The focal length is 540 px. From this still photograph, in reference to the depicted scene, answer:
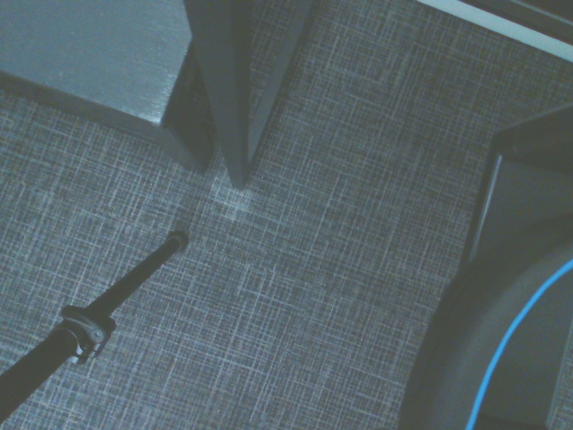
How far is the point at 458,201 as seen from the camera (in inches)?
35.98

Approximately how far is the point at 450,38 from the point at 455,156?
199mm

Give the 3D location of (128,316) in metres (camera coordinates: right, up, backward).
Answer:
(-0.253, -0.161, -0.874)

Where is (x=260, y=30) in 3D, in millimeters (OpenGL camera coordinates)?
(-43, 311, -914)

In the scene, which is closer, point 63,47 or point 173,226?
point 63,47

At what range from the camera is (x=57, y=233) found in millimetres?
878

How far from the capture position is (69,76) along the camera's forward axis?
1.622 feet

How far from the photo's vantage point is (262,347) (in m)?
0.887

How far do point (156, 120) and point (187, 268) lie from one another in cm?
42.2

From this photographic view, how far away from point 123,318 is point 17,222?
0.228 meters

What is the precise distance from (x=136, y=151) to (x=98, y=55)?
1.319 feet

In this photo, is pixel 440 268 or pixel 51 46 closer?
pixel 51 46

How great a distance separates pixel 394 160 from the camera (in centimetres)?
91.0

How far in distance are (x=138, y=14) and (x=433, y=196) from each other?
582mm

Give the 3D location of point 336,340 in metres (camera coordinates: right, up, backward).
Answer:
(0.082, -0.205, -0.894)

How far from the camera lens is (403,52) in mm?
918

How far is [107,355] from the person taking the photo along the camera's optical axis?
0.870m

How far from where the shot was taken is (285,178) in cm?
89.9

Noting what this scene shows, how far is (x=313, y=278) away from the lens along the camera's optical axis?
89.5 centimetres

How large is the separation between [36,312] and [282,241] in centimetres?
40.8

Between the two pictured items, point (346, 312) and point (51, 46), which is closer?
point (51, 46)
